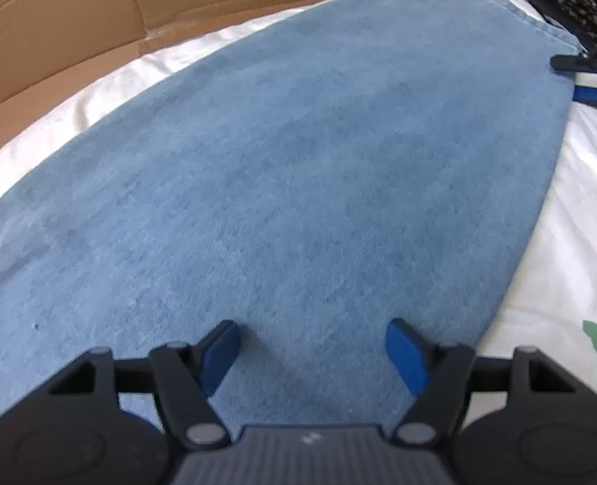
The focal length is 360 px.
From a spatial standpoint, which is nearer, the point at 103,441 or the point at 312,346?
the point at 103,441

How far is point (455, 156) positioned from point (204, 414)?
7.41 inches

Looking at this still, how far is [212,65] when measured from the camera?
0.765 feet

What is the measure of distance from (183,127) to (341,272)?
135 mm

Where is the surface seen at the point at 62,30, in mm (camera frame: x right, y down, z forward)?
(-280, -248, 296)

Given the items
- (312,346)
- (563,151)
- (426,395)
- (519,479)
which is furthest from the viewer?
(563,151)

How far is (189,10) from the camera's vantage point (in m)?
0.348

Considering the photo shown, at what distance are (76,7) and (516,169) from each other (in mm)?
457

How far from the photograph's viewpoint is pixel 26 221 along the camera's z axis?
0.182m

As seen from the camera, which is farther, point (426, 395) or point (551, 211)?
point (551, 211)

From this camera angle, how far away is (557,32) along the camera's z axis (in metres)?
0.259

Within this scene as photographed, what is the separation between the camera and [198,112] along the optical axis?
215mm

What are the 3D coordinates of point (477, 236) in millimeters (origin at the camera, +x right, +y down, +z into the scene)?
(92, -3, 168)

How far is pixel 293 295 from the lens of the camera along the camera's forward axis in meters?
0.157

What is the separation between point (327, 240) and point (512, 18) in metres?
0.336

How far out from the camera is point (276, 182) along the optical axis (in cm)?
18.5

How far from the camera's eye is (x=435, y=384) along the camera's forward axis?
0.246 ft

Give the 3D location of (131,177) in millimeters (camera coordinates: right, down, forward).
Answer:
(-98, -38, 191)

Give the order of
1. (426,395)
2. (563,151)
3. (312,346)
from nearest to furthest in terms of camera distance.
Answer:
1. (426,395)
2. (312,346)
3. (563,151)

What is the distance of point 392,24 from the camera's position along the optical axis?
252 mm

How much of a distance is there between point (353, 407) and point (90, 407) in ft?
0.342

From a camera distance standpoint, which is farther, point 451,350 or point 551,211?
point 551,211
